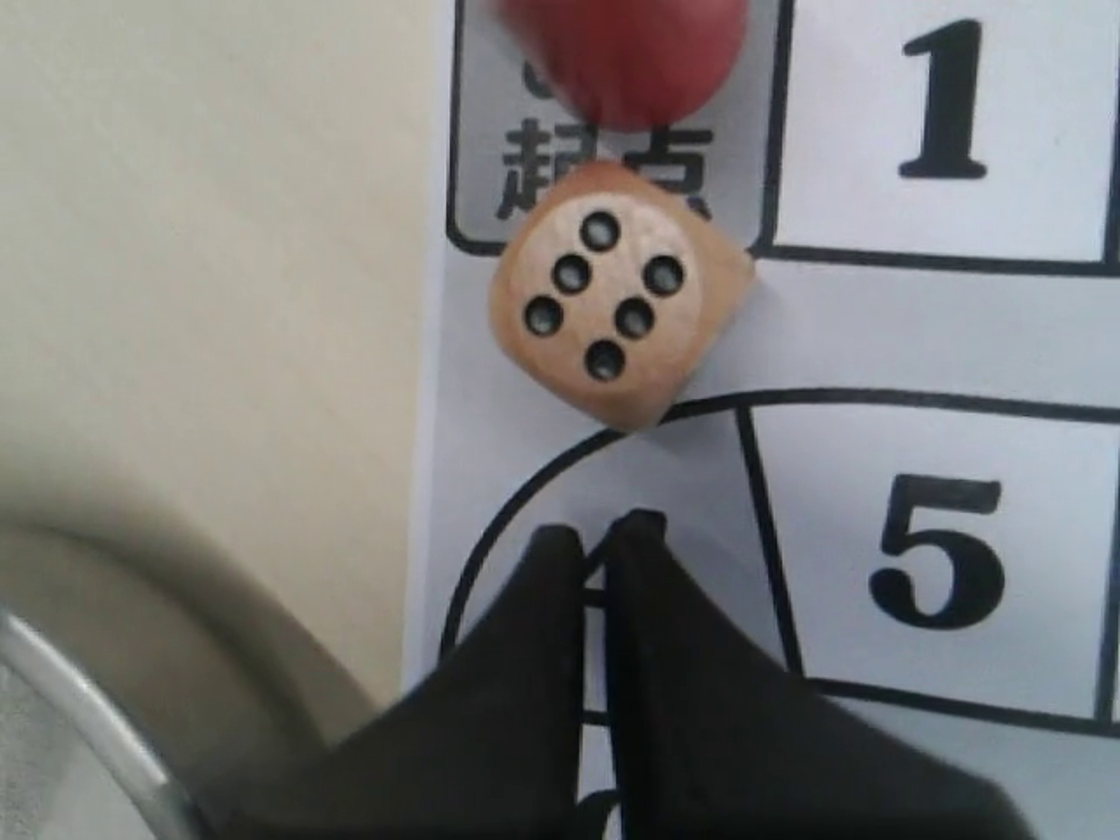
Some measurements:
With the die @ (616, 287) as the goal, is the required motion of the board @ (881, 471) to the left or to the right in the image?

left

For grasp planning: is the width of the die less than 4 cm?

Yes

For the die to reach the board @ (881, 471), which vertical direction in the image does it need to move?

down

